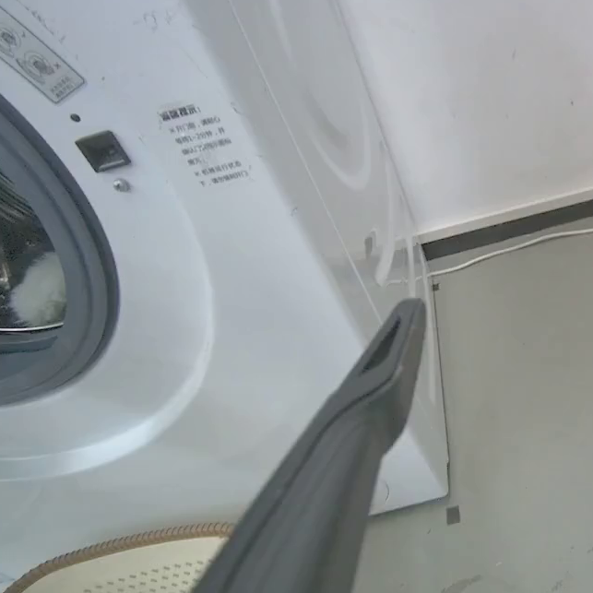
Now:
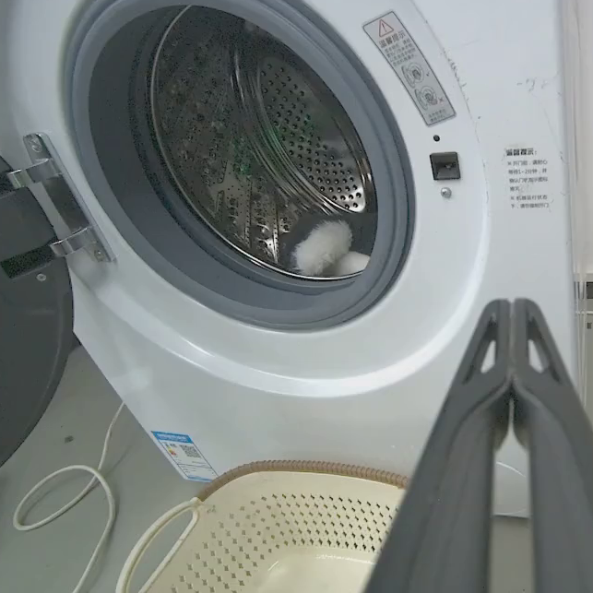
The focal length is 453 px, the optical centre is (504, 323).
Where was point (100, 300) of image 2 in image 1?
out of view
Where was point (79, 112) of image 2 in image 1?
out of view
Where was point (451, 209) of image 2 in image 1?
[138, 205]
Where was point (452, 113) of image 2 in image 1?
[80, 81]
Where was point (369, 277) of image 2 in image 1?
[77, 312]
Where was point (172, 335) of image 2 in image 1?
out of view
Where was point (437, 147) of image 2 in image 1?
[82, 129]
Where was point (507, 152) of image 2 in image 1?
[163, 116]
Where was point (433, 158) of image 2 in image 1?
[83, 144]
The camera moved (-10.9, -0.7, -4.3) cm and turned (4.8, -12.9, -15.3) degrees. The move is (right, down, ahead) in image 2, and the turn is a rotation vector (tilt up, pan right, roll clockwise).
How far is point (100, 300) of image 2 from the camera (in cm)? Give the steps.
Same point in image 1: out of view, so can't triangulate
Depth by eye ≈ 55.3 cm
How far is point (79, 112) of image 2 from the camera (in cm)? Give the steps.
Same point in image 1: out of view, so can't triangulate
Depth by eye ≈ 43.7 cm
